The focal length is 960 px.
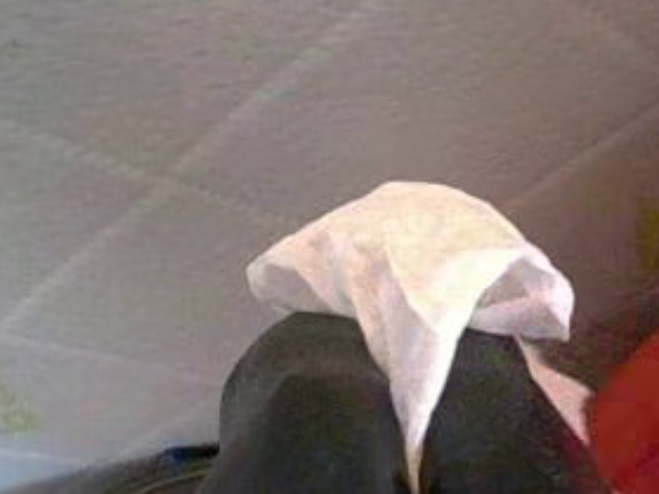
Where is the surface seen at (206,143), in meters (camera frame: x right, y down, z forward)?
(-0.031, -0.026, 0.244)

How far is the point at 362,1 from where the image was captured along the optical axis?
210 millimetres

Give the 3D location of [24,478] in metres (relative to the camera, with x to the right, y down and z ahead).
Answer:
(-0.148, 0.113, 0.456)

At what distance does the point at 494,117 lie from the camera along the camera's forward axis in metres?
0.254

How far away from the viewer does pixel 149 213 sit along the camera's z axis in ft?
0.885

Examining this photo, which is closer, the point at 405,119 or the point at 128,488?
the point at 405,119

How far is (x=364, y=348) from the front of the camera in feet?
0.241

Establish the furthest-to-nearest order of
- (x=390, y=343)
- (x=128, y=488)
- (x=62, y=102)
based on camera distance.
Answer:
(x=128, y=488), (x=62, y=102), (x=390, y=343)

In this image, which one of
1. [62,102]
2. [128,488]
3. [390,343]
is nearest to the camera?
[390,343]

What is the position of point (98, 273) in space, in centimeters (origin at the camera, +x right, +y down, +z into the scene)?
(-7.2, 0.8, 29.6)

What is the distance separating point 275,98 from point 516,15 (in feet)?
0.195

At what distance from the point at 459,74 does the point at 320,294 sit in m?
0.163

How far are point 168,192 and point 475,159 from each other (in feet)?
0.281

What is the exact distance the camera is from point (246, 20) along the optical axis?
21.0 centimetres

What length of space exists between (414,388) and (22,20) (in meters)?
0.160

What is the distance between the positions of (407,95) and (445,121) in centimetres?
1.7

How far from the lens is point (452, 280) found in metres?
0.075

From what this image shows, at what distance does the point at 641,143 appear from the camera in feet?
0.917

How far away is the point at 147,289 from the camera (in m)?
0.309

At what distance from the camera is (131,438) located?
427mm

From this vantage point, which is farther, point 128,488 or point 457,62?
point 128,488

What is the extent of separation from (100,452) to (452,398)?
15.57 inches
